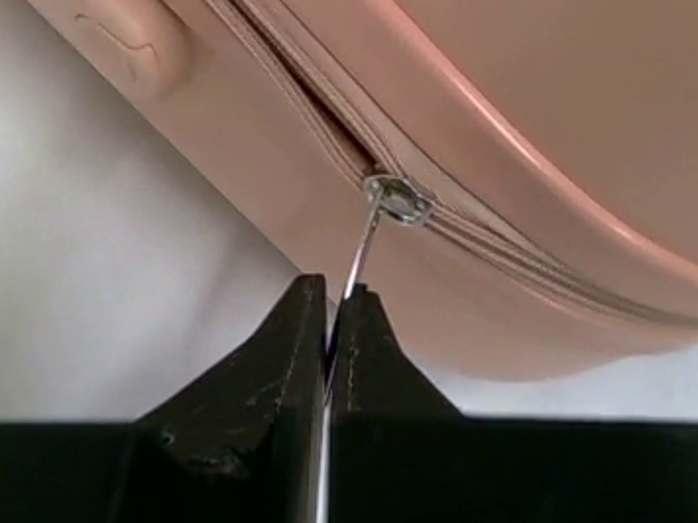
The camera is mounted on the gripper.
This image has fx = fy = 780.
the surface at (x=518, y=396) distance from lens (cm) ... 30.2
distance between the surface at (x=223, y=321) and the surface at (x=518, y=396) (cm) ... 12.3
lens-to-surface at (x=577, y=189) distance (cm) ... 13.7
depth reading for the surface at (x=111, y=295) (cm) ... 23.9
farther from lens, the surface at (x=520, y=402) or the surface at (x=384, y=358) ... surface at (x=520, y=402)
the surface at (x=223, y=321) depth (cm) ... 25.3
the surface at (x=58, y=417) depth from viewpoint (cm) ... 22.1
